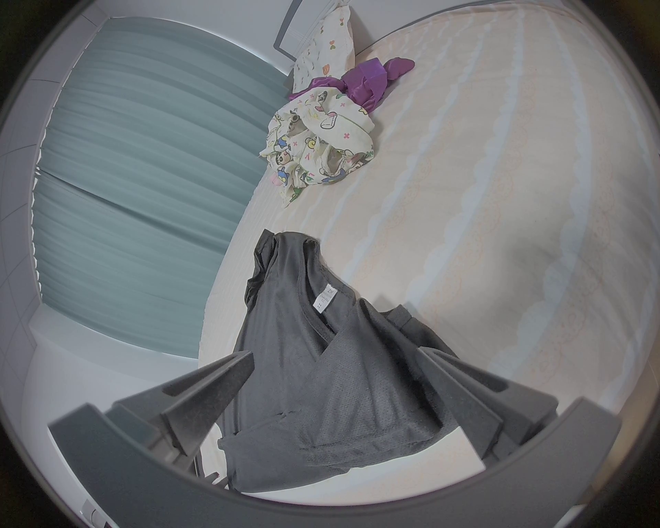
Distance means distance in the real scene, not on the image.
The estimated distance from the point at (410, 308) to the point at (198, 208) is 1.695 metres.
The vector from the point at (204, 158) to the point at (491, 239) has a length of 1.693 metres.
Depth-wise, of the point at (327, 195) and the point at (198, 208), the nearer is the point at (327, 195).
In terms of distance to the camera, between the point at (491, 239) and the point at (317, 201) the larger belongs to the point at (317, 201).
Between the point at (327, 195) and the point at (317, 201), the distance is 0.024 metres.
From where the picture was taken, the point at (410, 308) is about 0.124 metres away.
